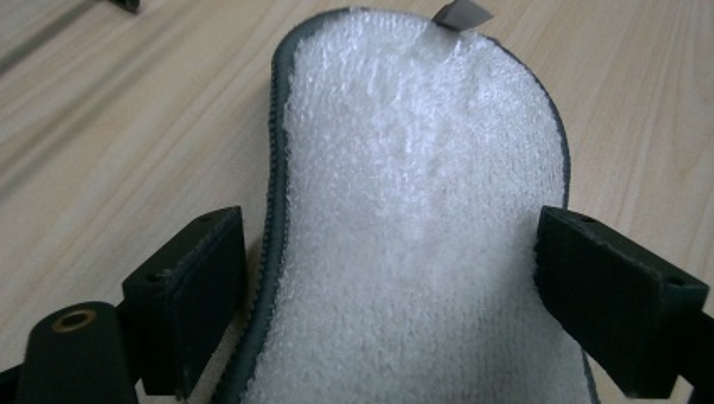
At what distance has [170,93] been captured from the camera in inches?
4.85

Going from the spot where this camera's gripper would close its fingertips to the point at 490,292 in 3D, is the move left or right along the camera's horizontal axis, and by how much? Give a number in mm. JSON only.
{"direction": "right", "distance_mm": 23}

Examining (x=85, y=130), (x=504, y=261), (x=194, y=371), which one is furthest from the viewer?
(x=85, y=130)

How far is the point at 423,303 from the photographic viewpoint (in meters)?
0.09

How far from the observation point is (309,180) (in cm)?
9.3

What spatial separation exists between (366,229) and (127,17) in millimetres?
121

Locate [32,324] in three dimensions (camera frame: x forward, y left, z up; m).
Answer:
(0.095, 0.085, -0.032)

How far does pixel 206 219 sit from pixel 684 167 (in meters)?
0.16

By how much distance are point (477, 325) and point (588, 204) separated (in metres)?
0.07

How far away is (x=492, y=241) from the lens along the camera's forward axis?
9.4 cm

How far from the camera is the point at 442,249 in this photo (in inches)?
3.60

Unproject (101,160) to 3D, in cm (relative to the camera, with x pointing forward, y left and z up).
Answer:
(11.2, 7.9, 1.3)

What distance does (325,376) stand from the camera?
0.252ft

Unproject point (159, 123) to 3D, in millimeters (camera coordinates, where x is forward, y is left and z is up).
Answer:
(119, 65, 26)

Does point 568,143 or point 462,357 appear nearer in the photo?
point 462,357

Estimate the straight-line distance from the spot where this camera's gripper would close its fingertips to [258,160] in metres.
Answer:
0.05

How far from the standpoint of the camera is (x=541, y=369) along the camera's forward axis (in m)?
0.09

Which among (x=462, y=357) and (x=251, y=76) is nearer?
(x=462, y=357)

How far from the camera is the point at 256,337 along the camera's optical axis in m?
0.08

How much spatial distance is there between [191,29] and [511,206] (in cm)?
12.6

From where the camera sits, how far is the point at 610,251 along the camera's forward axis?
0.07 m

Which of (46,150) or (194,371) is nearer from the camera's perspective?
(194,371)

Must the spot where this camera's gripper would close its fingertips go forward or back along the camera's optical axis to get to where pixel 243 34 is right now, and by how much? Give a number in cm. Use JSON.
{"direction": "forward", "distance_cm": 2.1}

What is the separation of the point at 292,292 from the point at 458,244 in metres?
0.04

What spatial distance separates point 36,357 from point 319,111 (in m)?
0.08

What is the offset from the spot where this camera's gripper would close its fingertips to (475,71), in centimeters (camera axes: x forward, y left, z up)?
(0.2, -2.8, 4.9)

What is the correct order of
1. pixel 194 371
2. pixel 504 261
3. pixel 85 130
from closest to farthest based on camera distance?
pixel 194 371 < pixel 504 261 < pixel 85 130
